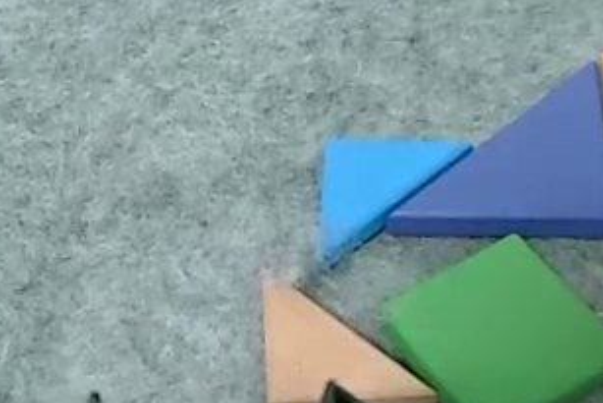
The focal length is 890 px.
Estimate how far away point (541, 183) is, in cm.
19.3
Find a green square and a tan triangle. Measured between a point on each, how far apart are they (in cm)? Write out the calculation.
Green square: at (495, 331), depth ≈ 17.1 cm
Tan triangle: at (311, 346), depth ≈ 17.8 cm
Gap in the image plane ≈ 3.4 cm
Depth gap = 17.8 - 17.1 = 0.7 cm
Straight-line distance = √(gap in the image plane² + depth gap²) = √(3.4² + 0.7²) = 3.5 cm
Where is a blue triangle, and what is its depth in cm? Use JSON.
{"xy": [374, 177], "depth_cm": 19.7}
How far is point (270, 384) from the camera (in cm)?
17.5
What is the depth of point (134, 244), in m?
0.20
